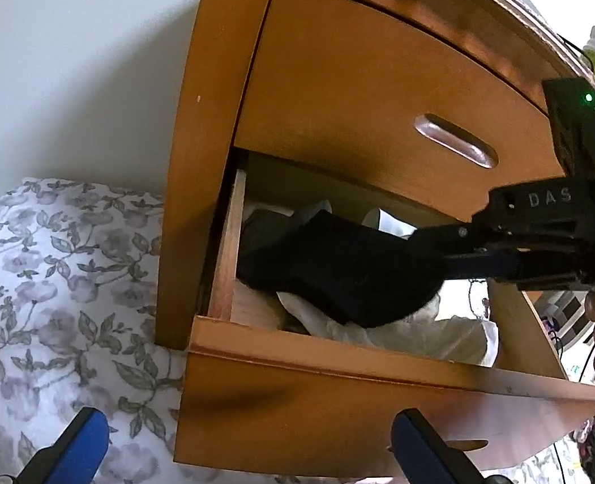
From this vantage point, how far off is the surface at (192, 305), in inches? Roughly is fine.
15
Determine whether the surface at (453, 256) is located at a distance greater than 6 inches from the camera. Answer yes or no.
yes
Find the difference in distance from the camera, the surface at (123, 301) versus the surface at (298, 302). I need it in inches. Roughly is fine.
7
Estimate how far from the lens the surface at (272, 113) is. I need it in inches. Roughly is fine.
11
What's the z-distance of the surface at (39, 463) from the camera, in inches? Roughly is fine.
2
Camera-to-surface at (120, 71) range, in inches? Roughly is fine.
22
